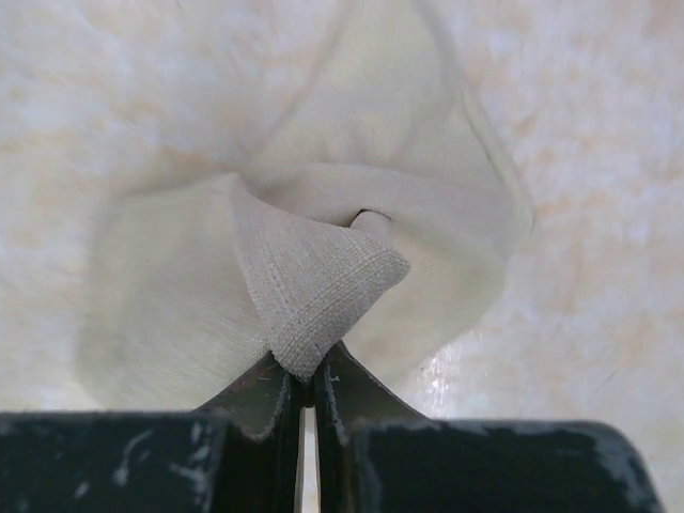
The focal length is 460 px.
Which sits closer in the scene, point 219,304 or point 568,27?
point 219,304

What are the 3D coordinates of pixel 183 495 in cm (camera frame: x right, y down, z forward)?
(-1.0, 1.6, 2.9)

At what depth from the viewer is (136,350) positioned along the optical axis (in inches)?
11.40

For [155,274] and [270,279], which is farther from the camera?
[155,274]

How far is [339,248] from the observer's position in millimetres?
114

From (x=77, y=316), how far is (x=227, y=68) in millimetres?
195

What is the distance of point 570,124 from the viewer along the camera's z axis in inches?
12.18

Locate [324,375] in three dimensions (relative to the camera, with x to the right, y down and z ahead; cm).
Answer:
(-0.4, 2.4, 9.4)

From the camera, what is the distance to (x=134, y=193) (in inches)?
12.00

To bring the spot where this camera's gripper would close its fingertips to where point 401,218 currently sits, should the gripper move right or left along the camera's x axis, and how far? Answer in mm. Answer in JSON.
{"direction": "right", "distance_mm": 45}

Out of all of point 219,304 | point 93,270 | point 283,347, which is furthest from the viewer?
point 93,270

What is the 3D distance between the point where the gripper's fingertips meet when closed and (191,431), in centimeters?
11.7

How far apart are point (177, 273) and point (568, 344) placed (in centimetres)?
25.4

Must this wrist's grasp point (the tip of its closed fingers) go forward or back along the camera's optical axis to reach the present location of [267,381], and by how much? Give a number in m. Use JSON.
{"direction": "back", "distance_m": 0.059}

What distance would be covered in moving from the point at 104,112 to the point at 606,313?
360 millimetres

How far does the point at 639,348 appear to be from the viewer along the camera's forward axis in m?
0.30

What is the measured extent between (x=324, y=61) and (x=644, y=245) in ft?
0.80

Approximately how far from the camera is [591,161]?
1.011 feet

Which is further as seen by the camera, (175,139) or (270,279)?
(175,139)

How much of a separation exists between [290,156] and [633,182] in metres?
0.23

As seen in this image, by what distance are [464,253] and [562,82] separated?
136 millimetres

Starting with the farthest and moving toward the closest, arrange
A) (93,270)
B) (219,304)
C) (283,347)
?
(93,270) → (219,304) → (283,347)

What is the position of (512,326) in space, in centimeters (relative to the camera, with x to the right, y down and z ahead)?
(11.0, 4.5, 30.3)

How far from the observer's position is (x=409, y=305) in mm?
289

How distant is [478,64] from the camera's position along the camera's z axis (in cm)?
31.1

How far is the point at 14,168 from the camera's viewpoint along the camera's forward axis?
30.5 centimetres

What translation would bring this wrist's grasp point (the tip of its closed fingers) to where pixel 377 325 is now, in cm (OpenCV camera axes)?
(3.2, 2.1, 13.9)
